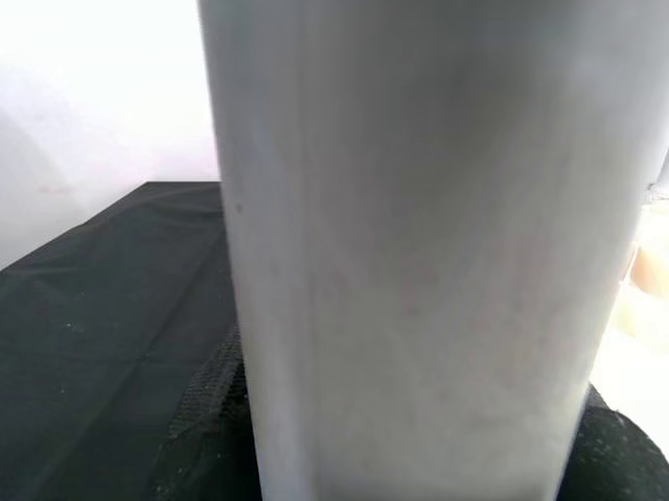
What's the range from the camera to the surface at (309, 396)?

That's 2.3 in.

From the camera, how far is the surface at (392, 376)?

Maybe 2.2 in.

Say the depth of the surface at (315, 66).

Looks like 1.8 in.

